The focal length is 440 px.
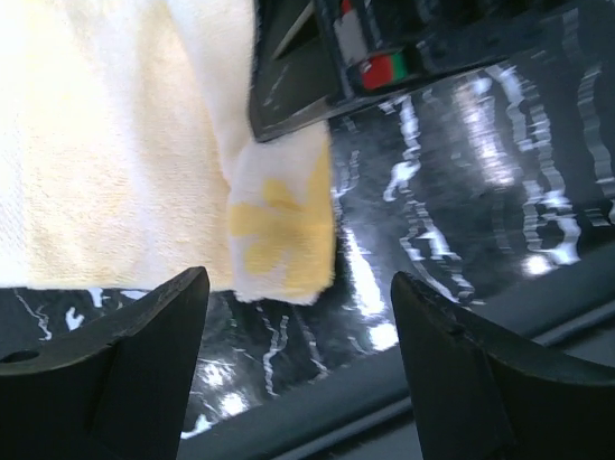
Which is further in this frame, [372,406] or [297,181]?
[372,406]

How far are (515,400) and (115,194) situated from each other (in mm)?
185

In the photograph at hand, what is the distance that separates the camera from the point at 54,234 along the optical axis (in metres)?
0.197

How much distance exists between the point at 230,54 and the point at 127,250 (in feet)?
0.331

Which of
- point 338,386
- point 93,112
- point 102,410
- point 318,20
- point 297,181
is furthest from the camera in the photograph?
point 338,386

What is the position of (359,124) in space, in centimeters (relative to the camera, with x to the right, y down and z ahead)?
(2.5, -5.1, 21.1)

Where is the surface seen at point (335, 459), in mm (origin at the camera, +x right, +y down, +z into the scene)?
(15, 120, 228)

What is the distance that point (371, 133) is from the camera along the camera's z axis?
0.212 m

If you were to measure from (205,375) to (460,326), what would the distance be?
158 millimetres

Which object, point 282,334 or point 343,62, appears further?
point 282,334

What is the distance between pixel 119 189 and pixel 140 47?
66 mm

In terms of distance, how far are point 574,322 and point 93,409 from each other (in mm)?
240

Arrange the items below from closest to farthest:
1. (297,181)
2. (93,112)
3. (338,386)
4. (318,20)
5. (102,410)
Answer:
(102,410), (318,20), (297,181), (93,112), (338,386)

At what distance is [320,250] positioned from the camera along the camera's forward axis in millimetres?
188

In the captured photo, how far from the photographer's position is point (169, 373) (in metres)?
0.110

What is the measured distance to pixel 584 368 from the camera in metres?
0.073

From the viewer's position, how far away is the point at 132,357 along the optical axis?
8.6 centimetres

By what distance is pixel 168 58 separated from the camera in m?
0.197

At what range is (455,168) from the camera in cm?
21.6

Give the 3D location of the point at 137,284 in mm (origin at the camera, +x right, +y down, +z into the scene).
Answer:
(-79, 26, 202)

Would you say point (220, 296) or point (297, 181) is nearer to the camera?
point (297, 181)

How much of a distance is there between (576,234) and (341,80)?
0.187m

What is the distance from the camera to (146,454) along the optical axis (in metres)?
0.095
